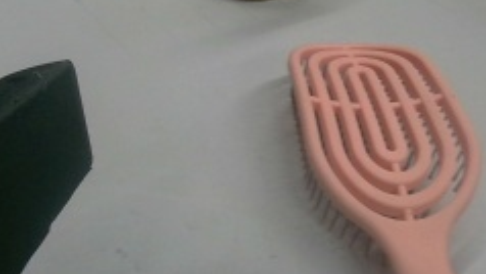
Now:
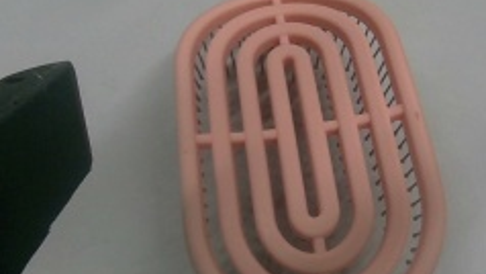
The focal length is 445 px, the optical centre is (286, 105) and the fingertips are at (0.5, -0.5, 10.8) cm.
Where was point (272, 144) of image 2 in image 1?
[358, 111]
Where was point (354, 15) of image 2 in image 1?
[401, 55]
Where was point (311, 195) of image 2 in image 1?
[386, 143]
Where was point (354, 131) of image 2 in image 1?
[411, 108]
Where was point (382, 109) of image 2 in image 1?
[429, 96]
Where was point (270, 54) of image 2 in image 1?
[349, 69]
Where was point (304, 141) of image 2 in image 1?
[379, 112]
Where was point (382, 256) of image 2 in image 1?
[438, 181]
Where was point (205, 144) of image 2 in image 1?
[316, 103]
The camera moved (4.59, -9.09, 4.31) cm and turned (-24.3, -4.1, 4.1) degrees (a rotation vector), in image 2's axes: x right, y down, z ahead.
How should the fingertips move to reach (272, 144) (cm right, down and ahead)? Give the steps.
In image 1: (358, 111)
Lens distortion: small
With the camera's turn undone = (358, 111) rotated by (24.3, 4.1, -4.1) degrees = (393, -97)
Parallax in y = -97 - 144 = -241 px
Pixels from centre = -97 - 105 = -202 px
Depth = (focal length * move down - pixels from centre * move ahead) / parallax = (445 * (-9.09) - (-202) * 4.31) / (-241) = (-4045.05 - (-870.62)) / (-241) = -3174.43 / (-241) = 13.2 cm
Right of the camera = (x - centre x) * depth / focal length = (272 - 286) * 13.2 / 445 = -0.4 cm
Down from the camera = (y - centre y) * depth / focal length = (144 - 105) * 13.2 / 445 = 1.2 cm
From the fingertips = (right, down, depth) - fingertips = (-0.4, 1.2, 13.2) - (0.5, -0.5, 10.8) = (-0.9, 1.7, 2.4) cm
Is that point where the fingertips would close? no
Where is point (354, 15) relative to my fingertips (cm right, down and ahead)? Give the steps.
In image 1: (401, 55)
Lens distortion: small
With the camera's turn undone = (401, 55) rotated by (24.3, 4.1, -4.1) degrees = (446, -175)
Parallax in y = -175 - 15 = -190 px
Pixels from centre = -175 - 105 = -280 px
Depth = (focal length * move down - pixels from centre * move ahead) / parallax = (445 * (-9.09) - (-280) * 4.31) / (-190) = (-4045.05 - (-1206.8)) / (-190) = -2838.25 / (-190) = 14.9 cm
Right of the camera = (x - centre x) * depth / focal length = (354 - 286) * 14.9 / 445 = 2.3 cm
Down from the camera = (y - centre y) * depth / focal length = (15 - 105) * 14.9 / 445 = -3.0 cm
From the fingertips = (right, down, depth) - fingertips = (2.3, -3.0, 14.9) - (0.5, -0.5, 10.8) = (1.8, -2.5, 4.1) cm
Is that point where the fingertips would close? no
